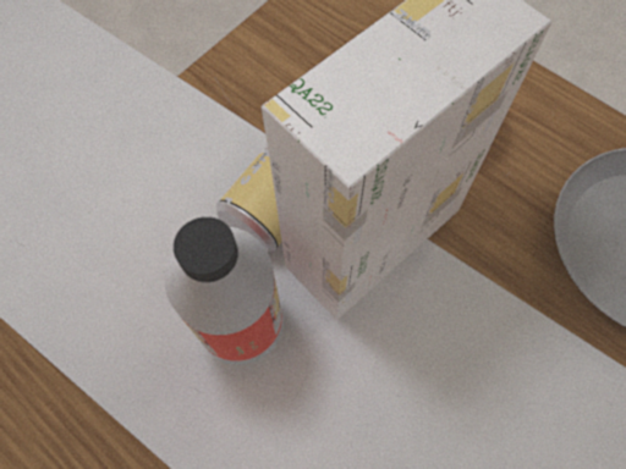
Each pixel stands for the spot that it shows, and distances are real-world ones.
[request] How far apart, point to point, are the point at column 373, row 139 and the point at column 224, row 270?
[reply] About 9.7 centimetres
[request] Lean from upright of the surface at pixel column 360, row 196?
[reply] About 0°
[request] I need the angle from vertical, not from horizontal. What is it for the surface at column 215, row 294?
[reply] About 31°
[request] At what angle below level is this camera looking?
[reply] About 66°
